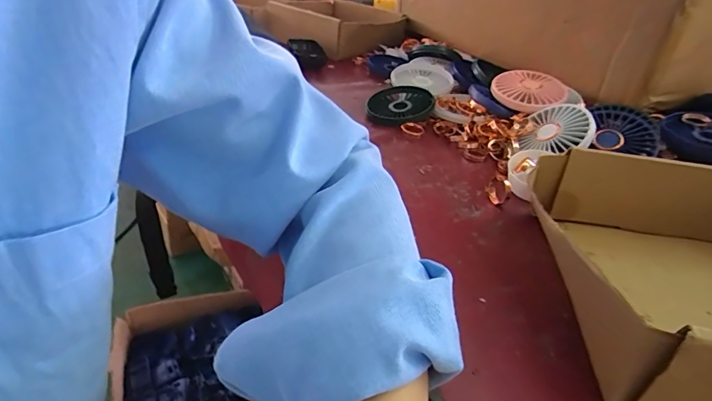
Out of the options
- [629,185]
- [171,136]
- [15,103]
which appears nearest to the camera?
[15,103]

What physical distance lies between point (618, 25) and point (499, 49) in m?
0.187

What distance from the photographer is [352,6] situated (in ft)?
3.035

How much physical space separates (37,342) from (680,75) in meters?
0.855

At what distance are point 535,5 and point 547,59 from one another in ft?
0.239

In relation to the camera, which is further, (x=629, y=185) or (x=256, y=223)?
(x=629, y=185)

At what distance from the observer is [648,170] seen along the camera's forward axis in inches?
14.34

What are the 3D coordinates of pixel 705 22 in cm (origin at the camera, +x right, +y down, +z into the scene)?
(47.4, -24.1, 58.3)

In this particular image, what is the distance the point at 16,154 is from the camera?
0.186 metres

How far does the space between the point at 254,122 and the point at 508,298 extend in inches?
8.16

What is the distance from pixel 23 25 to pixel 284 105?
0.121m

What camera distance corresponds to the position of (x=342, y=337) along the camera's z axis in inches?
7.20

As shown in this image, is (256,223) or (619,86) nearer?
(256,223)

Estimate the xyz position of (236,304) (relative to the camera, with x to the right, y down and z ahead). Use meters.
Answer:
(-0.288, 0.251, 1.055)

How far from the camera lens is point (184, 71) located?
0.727 feet

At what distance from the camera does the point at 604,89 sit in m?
0.546

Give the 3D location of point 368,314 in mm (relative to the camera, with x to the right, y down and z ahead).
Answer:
(5, 49, 188)

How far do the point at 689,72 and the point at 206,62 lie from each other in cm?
74.5

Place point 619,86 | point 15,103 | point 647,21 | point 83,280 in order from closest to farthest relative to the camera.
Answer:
point 15,103
point 83,280
point 647,21
point 619,86

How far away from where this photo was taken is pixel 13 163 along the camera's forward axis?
0.186 meters

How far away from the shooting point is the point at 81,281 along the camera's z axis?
0.205 m

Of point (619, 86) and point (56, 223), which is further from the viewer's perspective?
point (619, 86)

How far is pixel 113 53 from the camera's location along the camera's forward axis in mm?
192
